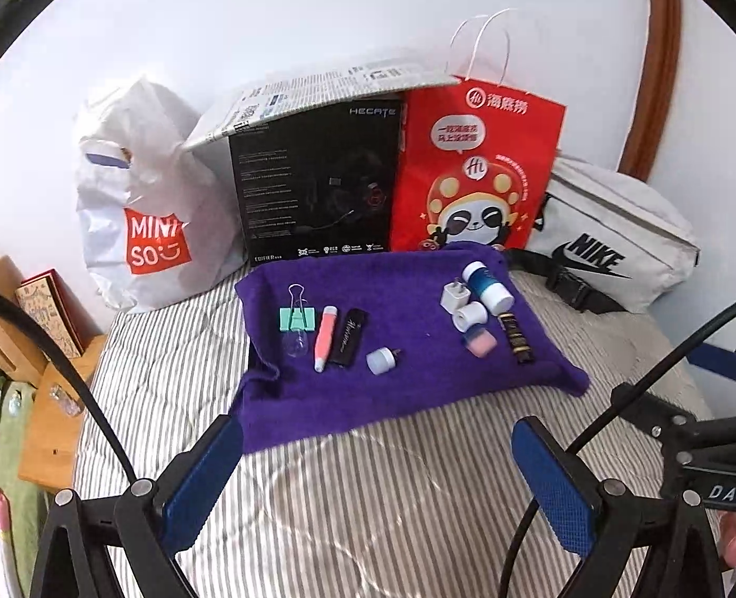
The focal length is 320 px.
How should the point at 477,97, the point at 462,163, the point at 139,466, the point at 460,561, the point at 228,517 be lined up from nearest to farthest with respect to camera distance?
the point at 460,561
the point at 228,517
the point at 139,466
the point at 477,97
the point at 462,163

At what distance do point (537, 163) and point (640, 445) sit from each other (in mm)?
404

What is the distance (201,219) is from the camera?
33.6 centimetres

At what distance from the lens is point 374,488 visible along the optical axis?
0.806 feet

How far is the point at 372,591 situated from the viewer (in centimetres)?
17.6

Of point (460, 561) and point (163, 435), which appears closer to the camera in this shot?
point (460, 561)

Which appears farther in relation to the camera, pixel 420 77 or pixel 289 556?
pixel 420 77

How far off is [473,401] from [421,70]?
36.1cm

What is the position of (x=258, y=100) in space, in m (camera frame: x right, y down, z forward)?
(-0.126, -0.229, 0.304)

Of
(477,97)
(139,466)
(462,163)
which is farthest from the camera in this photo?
(462,163)

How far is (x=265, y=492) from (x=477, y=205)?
1.414ft

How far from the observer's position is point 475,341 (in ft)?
1.137

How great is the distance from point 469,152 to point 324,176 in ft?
0.626

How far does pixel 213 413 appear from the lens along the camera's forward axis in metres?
0.292

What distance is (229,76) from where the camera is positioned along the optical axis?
1.129 ft

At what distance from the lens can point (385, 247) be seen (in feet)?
1.573

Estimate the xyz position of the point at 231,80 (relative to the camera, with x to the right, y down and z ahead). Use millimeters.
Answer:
(-193, -313, 349)

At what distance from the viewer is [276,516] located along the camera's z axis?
0.728 feet

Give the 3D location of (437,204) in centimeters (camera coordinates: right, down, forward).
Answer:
(9.3, -13.0, 41.9)

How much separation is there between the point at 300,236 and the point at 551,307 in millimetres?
380

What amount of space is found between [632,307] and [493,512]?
434 mm

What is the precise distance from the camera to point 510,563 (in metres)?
0.185

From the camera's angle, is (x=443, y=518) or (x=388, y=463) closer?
(x=443, y=518)
